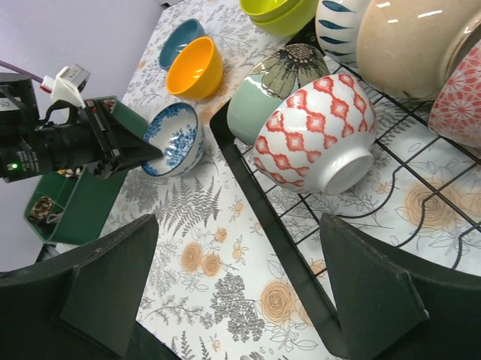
The z-distance from the camera to the dish rack near [252, 202] is 11 inches.
To reach the dish rack near [252, 202], the hand has to go right.
